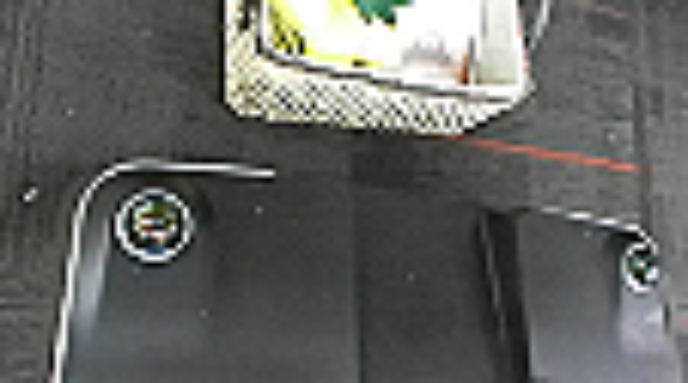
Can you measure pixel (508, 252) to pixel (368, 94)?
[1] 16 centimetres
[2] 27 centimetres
2
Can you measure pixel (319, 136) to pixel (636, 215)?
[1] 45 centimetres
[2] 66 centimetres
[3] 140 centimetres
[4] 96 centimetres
2
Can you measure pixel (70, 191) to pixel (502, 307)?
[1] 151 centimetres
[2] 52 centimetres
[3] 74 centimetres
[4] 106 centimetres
2
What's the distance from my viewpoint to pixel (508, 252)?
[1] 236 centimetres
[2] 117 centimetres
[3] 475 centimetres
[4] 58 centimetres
4
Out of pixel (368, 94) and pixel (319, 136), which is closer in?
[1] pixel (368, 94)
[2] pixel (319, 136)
1
